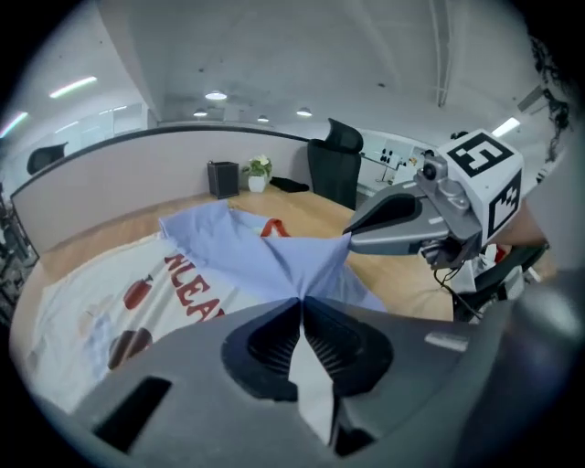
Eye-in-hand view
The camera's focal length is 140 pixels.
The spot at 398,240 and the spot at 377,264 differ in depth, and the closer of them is the spot at 398,240.
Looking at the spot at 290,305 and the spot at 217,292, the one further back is the spot at 217,292.
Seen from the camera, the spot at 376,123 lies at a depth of 368.8 centimetres.
